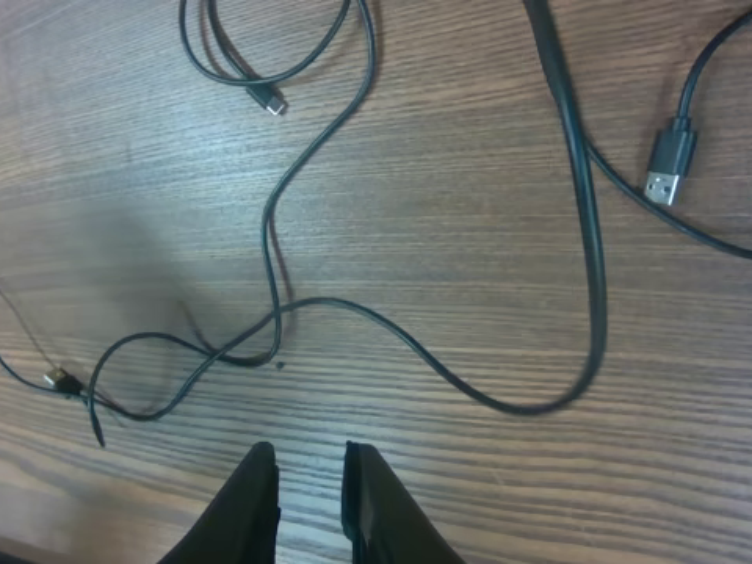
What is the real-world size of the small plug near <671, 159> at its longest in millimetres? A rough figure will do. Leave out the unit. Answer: 33
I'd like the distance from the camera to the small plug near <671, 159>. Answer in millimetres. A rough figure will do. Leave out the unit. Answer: 205
